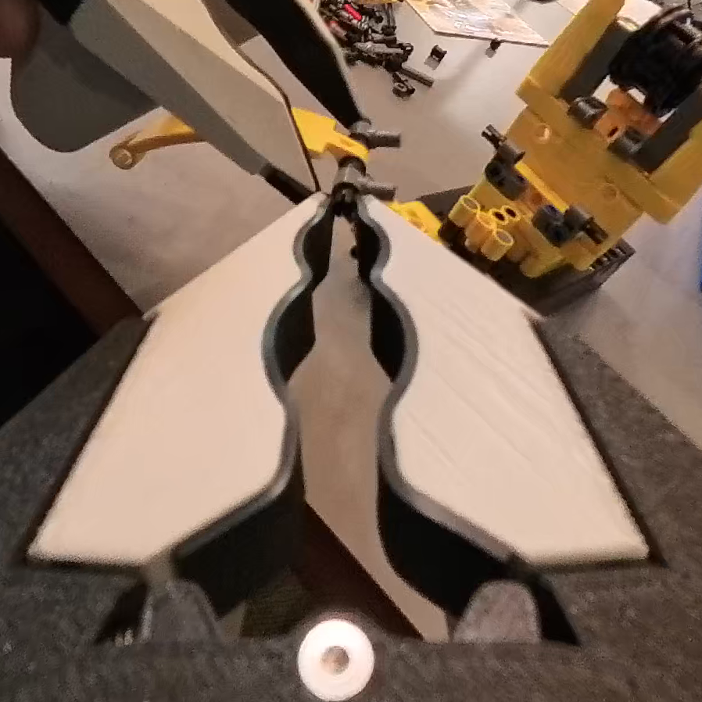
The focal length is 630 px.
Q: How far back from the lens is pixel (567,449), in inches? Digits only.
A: 3.1
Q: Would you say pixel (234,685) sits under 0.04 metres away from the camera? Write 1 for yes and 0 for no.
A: 0
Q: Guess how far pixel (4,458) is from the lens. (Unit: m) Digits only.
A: 0.077
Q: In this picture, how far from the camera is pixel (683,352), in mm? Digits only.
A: 290
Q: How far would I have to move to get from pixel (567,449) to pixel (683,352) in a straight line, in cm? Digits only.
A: 24.7
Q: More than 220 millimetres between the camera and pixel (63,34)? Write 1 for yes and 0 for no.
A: 0
